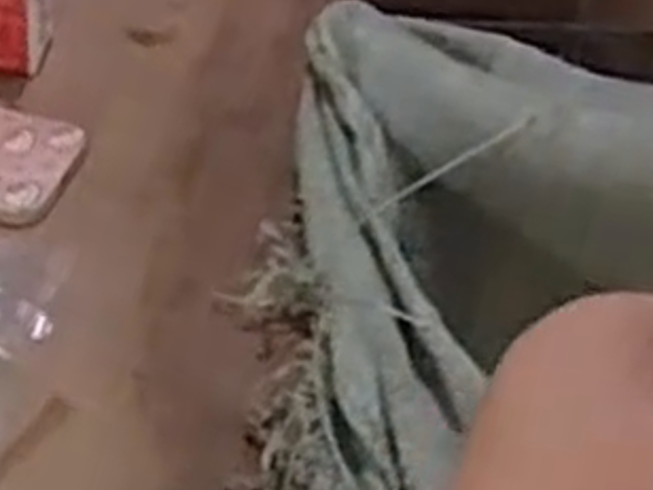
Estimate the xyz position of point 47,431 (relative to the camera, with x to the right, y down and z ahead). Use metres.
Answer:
(-0.111, 0.074, 0.569)

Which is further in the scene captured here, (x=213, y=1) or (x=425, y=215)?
(x=213, y=1)

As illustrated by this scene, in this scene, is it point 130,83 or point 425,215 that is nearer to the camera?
point 425,215

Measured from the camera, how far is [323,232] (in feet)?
2.089

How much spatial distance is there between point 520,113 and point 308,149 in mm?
100

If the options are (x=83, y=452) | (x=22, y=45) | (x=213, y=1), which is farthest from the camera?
(x=213, y=1)

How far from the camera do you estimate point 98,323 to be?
62.2 cm

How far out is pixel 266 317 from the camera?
62.6 cm

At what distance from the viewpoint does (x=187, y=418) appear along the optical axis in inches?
23.16

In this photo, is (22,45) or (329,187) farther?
(22,45)

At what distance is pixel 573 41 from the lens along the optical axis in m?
1.065

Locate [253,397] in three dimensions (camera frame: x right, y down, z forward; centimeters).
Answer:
(-3.0, 6.3, 59.4)

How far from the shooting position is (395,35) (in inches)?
28.10

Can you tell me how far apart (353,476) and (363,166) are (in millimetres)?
167

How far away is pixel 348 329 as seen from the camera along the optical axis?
592mm

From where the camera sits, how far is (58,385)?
0.587 meters

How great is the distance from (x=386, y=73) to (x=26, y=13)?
192 mm

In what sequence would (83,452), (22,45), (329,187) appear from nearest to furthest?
(83,452), (329,187), (22,45)

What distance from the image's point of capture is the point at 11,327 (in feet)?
1.777

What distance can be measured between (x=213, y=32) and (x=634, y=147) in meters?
0.274

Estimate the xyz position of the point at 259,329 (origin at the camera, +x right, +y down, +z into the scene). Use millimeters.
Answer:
(-29, 37, 625)

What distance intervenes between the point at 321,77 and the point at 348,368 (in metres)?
0.193

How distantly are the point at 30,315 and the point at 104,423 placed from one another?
2.48 inches
